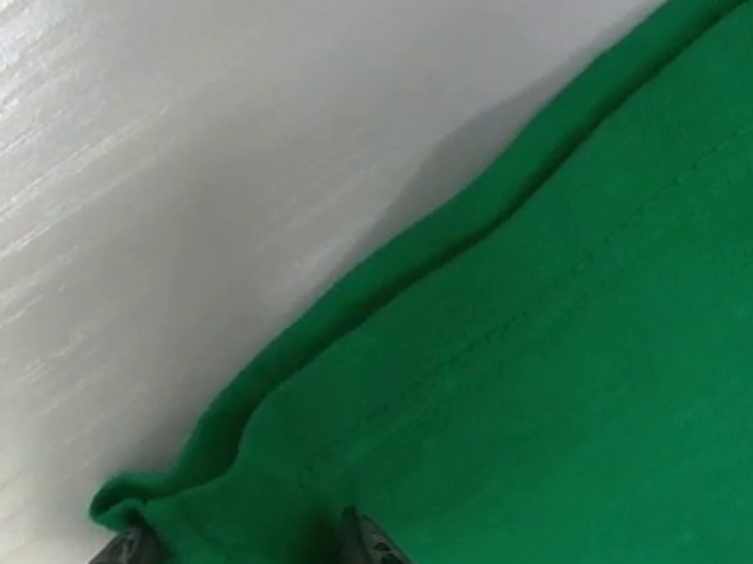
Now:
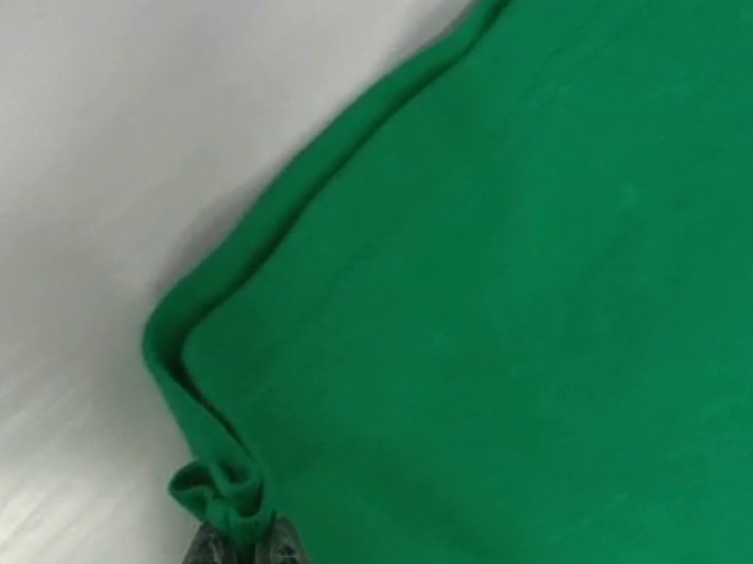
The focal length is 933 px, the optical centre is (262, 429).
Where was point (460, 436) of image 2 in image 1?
[661, 368]
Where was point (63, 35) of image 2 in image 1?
out of view
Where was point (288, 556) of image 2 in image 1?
on the gripper
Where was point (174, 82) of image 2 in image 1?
out of view
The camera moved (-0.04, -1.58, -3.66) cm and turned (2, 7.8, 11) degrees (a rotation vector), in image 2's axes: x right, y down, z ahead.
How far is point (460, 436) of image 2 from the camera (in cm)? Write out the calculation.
Match in image 1: (661, 368)
Lens distortion: small
With the camera's turn undone = (661, 368) rotated by (-2, -7.8, -11) degrees = (503, 343)
Disparity in y = 343 - 436 = -93 px
Pixels from centre = 343 - 429 = -86 px
Depth = (focal length * move down - pixels from centre * move ahead) / disparity = (933 * (-1.58) - (-86) * (-3.66)) / (-93) = (-1474.14 - 314.76) / (-93) = -1788.9 / (-93) = 19.2 cm
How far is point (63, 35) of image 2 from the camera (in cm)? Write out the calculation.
Match in image 1: out of view, so can't triangulate
Depth ≈ 14.3 cm
